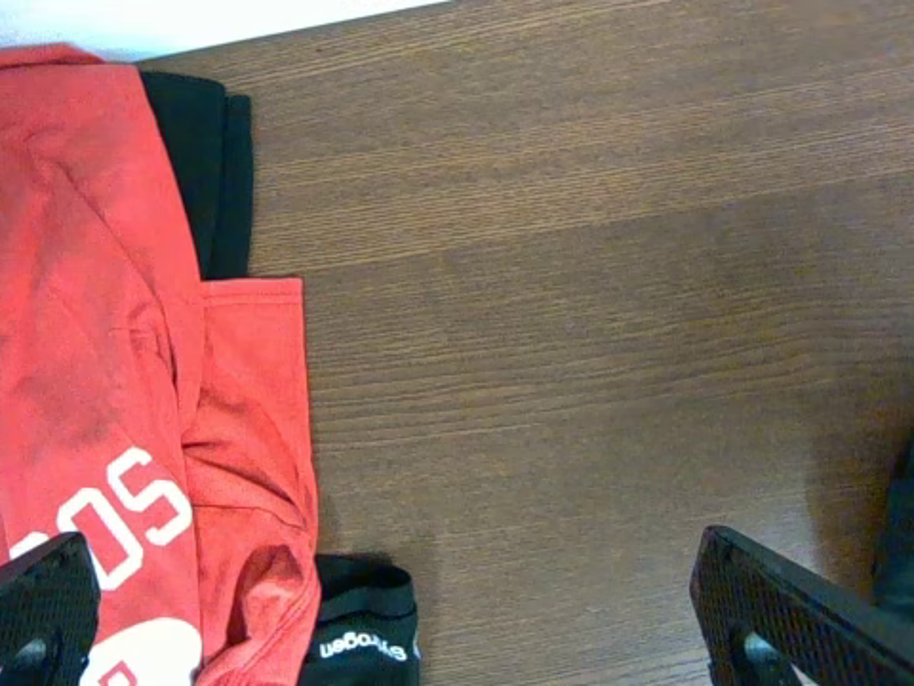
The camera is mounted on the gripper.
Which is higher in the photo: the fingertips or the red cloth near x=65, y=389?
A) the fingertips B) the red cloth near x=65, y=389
B) the red cloth near x=65, y=389
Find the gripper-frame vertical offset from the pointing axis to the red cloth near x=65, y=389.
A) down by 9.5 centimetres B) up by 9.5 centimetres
A) down by 9.5 centimetres
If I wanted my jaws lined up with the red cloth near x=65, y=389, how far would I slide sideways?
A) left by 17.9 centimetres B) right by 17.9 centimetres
A) left by 17.9 centimetres
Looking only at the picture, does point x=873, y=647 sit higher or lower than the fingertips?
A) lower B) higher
A) lower
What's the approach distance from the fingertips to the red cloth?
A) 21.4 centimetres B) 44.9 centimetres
A) 21.4 centimetres
